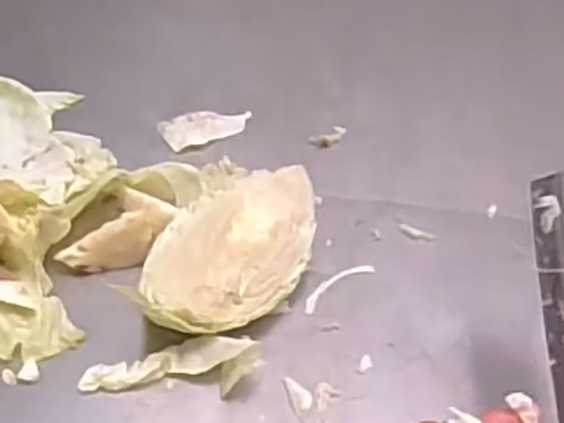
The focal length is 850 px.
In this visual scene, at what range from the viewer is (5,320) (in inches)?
18.33

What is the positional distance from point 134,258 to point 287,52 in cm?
29.2

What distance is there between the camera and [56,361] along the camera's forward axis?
1.485 feet

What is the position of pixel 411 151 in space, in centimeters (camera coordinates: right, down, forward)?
(9.6, -4.5, 64.4)

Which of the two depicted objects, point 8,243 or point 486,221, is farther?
point 486,221

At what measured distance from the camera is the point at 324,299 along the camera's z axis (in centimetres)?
51.8

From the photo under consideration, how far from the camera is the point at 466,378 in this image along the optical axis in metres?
0.480

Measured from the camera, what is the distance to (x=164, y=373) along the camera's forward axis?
452mm

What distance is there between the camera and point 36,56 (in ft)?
2.280

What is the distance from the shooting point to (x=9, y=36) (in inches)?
28.15

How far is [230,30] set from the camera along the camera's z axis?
0.759m

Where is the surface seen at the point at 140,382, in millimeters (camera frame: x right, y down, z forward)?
(-75, 91, 446)

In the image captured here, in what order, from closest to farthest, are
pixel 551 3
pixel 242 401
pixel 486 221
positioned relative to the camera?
pixel 242 401
pixel 486 221
pixel 551 3

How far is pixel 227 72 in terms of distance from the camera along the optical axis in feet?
2.323

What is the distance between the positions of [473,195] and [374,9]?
299 mm

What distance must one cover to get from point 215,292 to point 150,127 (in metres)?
0.225

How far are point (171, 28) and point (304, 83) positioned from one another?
137 mm

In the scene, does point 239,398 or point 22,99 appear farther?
point 22,99

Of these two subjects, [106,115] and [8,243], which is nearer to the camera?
[8,243]

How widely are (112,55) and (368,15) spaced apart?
0.260 meters

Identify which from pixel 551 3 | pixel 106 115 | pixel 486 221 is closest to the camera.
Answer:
pixel 486 221

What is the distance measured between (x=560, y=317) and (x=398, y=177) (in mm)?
217

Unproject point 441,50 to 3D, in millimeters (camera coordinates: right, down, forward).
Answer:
(141, -144, 771)
